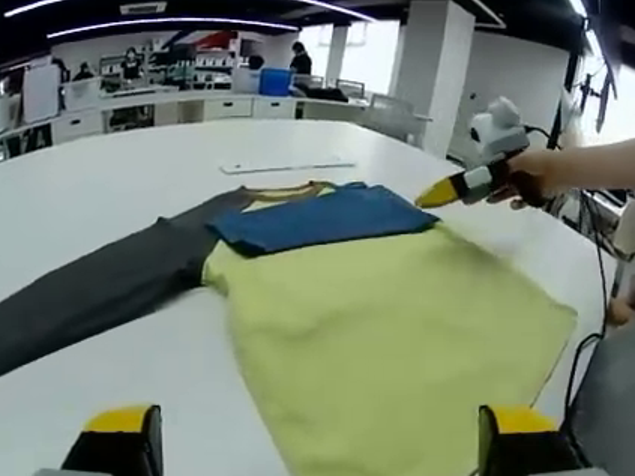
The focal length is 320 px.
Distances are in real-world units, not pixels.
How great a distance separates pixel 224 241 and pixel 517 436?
0.30 meters

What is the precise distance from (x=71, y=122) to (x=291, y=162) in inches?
79.67

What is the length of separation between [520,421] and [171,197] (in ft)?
1.52

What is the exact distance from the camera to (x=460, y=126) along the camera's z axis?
15.044ft

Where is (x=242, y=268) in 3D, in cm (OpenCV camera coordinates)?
(-6.8, 2.7, 28.2)

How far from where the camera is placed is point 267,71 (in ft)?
8.04

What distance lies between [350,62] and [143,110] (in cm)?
398.0

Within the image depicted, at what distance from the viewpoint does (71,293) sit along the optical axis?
0.692 feet

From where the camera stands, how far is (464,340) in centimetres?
24.1

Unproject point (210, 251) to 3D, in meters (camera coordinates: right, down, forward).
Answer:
(-0.103, 0.012, 0.296)

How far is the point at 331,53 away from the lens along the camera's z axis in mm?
5990

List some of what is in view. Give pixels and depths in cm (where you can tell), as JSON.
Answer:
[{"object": "thin pale strip", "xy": [288, 164], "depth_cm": 60.8}, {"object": "blue sleeve", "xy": [317, 218], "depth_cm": 38.8}, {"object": "dark grey sleeve", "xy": [78, 307], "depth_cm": 20.1}, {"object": "white table", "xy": [3, 222]}]

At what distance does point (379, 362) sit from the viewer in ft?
0.70

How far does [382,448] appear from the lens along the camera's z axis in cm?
15.1

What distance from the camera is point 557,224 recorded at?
0.62m

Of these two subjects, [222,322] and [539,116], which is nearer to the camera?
[222,322]

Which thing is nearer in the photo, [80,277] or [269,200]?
[80,277]

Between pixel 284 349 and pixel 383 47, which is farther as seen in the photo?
pixel 383 47
